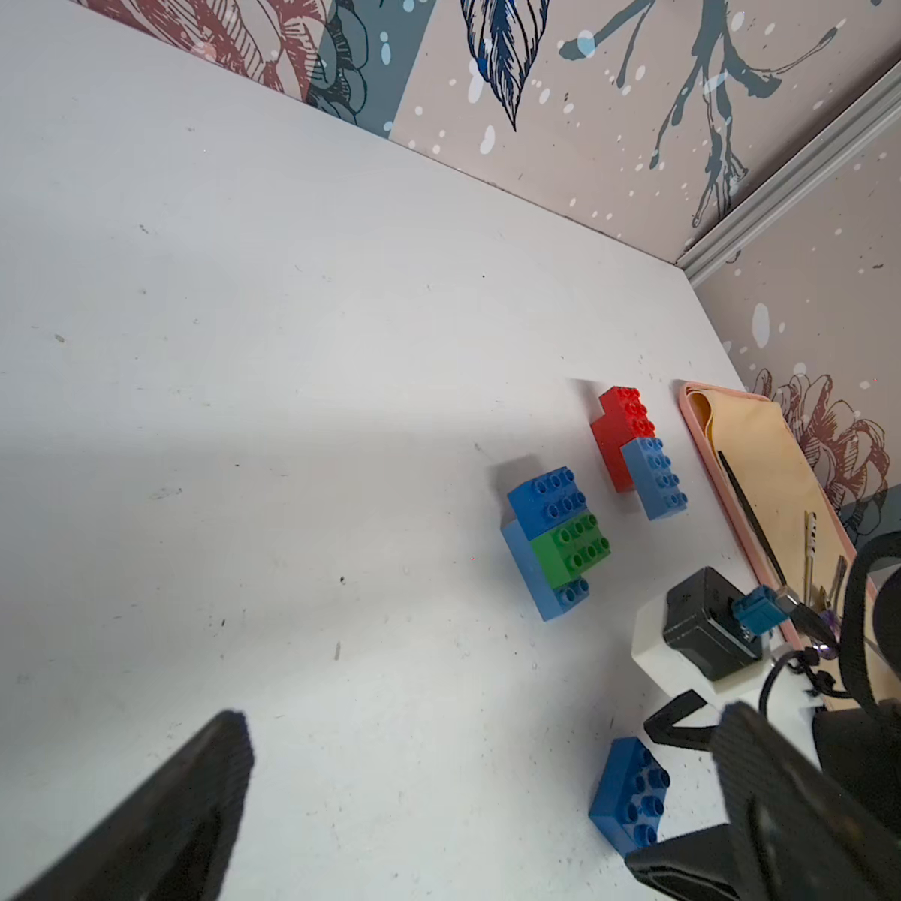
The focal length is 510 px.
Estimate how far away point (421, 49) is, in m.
0.481
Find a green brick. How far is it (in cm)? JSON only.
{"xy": [568, 549], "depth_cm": 32.0}
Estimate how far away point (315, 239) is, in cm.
36.9
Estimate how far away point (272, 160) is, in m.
0.381
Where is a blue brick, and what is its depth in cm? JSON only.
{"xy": [628, 805], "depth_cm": 28.0}
